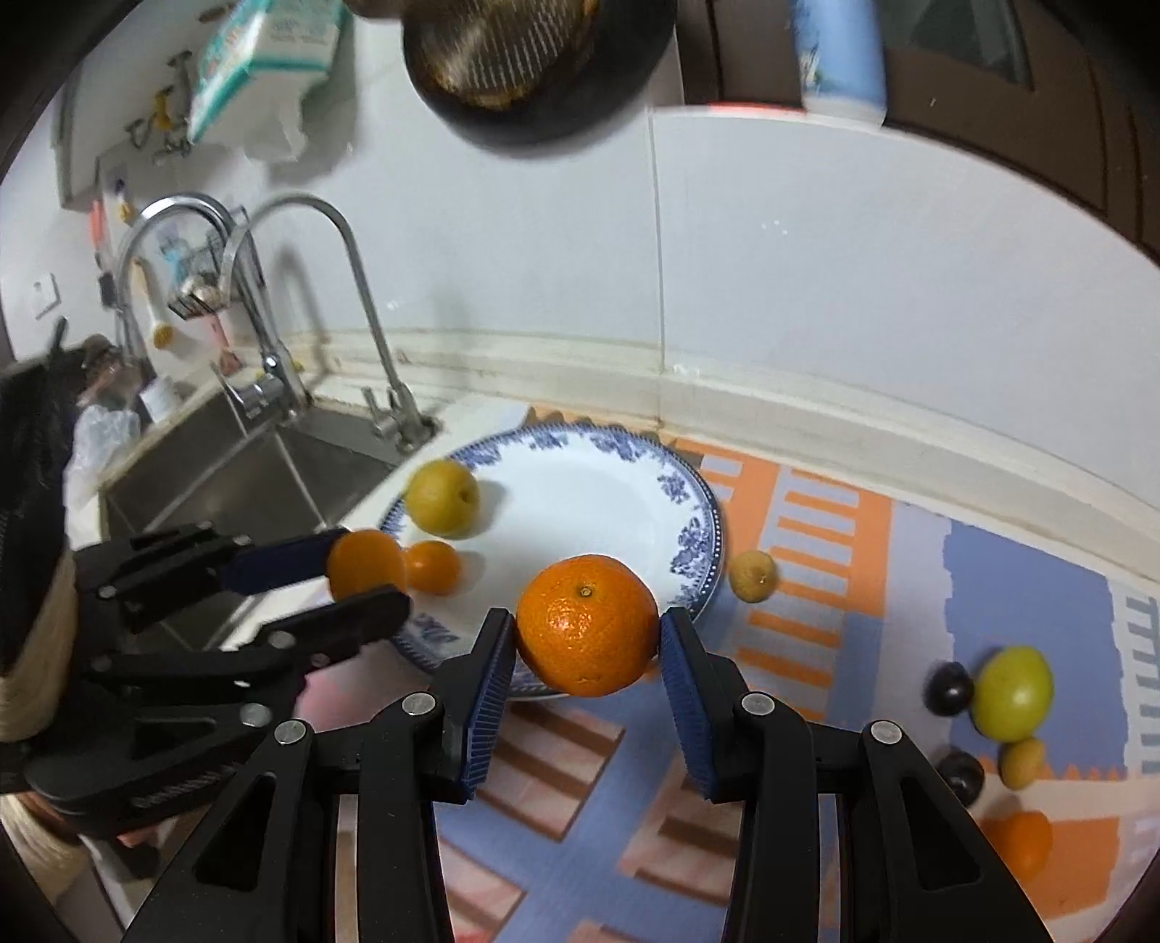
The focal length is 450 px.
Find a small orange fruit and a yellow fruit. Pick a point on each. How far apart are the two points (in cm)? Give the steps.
Small orange fruit: pixel (586, 616), depth ≈ 10.7 cm
Yellow fruit: pixel (441, 502), depth ≈ 25.9 cm
Difference across the image ≈ 9.1 cm
Depth difference = 25.9 − 10.7 = 15.2 cm
Straight-line distance = √(difference across the image² + depth difference²) = √(9.1² + 15.2²) = 17.7 cm
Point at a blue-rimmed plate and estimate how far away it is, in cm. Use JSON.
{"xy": [562, 492], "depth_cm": 30.5}
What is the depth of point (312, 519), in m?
0.343
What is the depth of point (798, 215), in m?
0.217
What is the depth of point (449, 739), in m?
0.070
